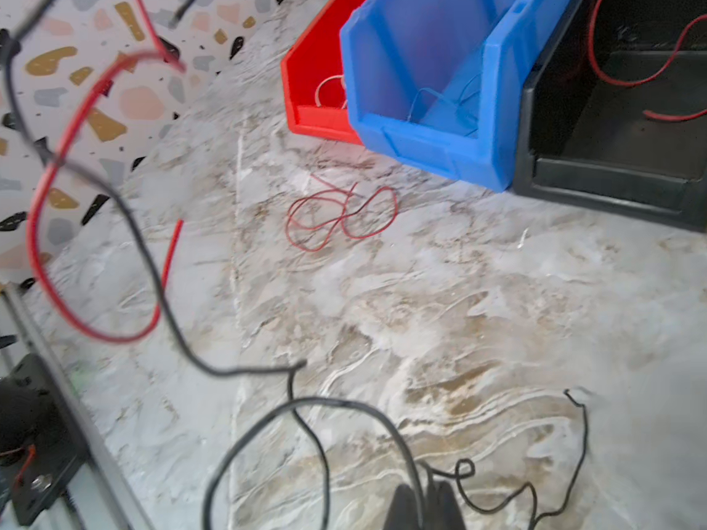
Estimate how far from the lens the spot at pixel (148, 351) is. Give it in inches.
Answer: around 17.9 in
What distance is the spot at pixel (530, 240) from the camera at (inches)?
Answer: around 11.2 in
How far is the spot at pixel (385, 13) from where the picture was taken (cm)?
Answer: around 34.7 cm
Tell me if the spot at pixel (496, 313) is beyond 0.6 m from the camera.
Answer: no
